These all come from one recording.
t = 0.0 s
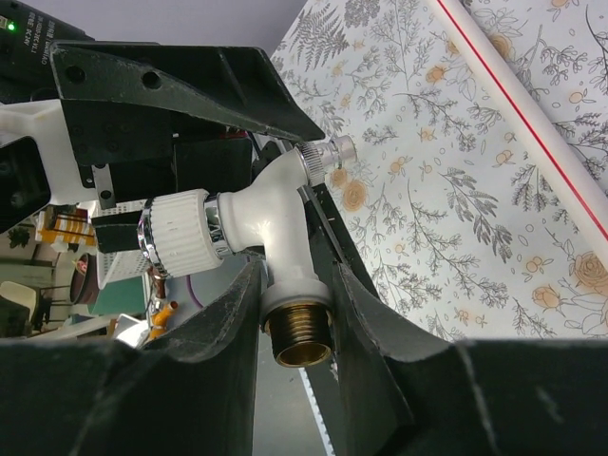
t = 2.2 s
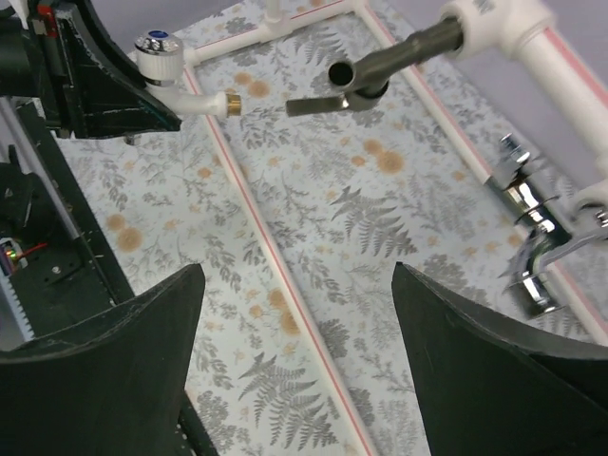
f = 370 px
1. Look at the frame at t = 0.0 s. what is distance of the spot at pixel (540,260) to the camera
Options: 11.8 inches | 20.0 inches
11.8 inches
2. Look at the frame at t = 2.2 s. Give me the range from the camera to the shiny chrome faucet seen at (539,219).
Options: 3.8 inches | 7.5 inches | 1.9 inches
7.5 inches
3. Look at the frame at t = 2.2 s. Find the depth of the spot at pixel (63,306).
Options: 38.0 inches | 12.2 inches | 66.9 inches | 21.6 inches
21.6 inches
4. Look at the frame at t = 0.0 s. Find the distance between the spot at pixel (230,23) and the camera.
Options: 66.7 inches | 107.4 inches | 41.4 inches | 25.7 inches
25.7 inches
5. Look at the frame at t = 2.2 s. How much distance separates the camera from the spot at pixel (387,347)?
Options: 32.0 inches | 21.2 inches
21.2 inches
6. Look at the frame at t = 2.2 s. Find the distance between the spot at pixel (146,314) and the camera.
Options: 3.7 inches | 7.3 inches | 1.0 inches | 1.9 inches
3.7 inches
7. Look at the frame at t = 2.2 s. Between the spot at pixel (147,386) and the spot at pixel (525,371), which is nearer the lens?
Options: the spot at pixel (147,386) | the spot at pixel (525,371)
the spot at pixel (525,371)
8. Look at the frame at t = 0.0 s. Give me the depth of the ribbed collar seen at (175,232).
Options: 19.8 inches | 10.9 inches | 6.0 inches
6.0 inches
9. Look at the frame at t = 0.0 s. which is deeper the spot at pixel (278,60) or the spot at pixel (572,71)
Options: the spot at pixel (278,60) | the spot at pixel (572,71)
the spot at pixel (278,60)
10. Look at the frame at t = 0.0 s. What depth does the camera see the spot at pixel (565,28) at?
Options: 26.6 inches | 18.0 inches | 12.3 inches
12.3 inches
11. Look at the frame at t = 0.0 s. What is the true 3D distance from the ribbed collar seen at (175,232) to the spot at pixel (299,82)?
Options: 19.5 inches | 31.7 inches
19.5 inches
